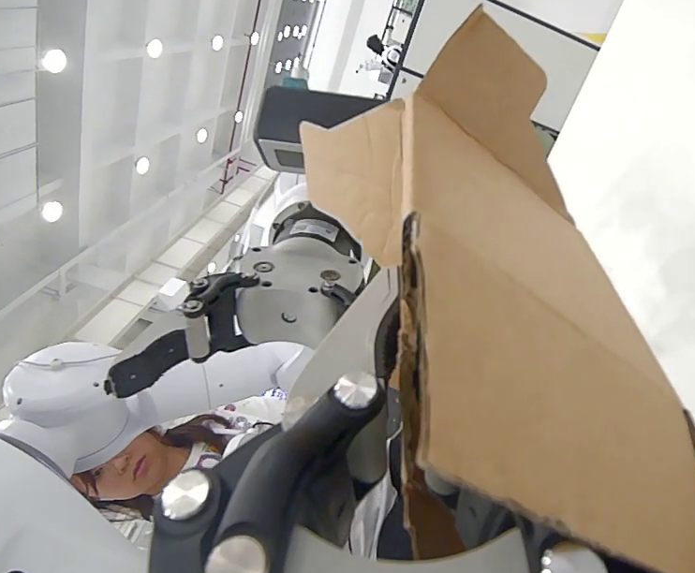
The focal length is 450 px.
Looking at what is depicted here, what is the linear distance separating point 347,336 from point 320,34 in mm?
6736

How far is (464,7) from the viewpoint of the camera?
1371 millimetres

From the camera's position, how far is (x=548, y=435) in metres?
0.066

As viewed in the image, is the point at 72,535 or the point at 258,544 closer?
the point at 258,544

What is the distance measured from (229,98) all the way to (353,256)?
7.040 m

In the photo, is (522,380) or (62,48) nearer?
(522,380)

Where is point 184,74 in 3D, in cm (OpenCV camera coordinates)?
(-199.8, -262.5, 569.3)

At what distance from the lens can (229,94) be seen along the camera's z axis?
6.532m

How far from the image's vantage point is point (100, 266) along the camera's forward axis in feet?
18.347

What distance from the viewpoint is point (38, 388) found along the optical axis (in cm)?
51.3

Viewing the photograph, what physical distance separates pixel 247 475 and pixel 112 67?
18.981 ft

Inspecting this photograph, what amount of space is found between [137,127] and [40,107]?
37.18 inches

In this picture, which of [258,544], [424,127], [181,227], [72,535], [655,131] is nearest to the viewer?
[258,544]

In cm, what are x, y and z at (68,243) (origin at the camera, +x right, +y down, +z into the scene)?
(-295.9, -47.2, 523.0)

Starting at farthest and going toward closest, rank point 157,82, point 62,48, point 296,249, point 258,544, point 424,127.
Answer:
1. point 157,82
2. point 62,48
3. point 296,249
4. point 424,127
5. point 258,544

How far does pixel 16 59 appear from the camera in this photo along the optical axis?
426.6cm

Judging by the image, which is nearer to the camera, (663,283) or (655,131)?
(663,283)

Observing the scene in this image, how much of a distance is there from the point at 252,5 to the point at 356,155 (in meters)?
7.209

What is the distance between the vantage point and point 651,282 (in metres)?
0.312

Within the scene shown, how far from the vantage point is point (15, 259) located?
4.798 m

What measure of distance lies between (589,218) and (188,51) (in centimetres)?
629.6

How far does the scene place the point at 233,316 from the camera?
0.843 ft

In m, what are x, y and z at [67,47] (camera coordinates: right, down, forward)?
(-2.670, -2.283, 4.474)
